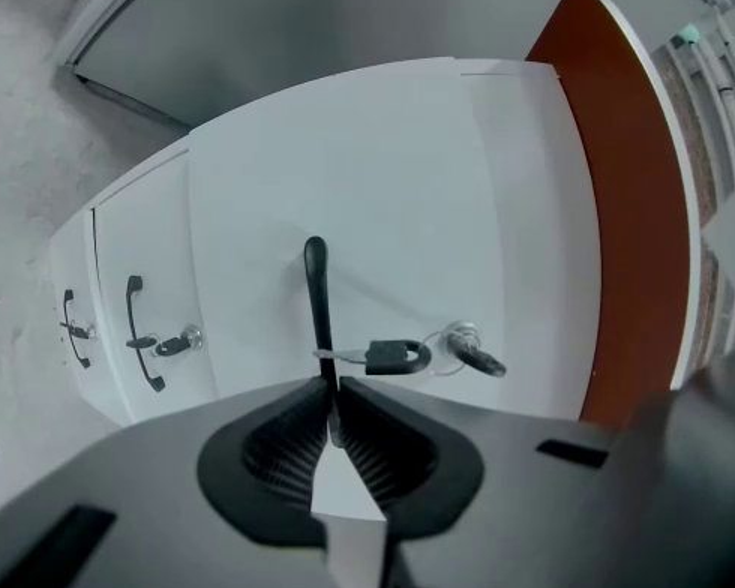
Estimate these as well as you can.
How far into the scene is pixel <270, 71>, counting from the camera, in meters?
It's roughly 0.35 m from the lens.
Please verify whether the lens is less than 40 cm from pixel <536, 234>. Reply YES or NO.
YES
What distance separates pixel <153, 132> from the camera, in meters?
That's 0.35 m.
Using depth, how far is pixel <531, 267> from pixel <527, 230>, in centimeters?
Around 3 cm, point to point.
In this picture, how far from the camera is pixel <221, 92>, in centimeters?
Approximately 37 cm.
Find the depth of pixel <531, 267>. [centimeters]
I'd say 17 cm.
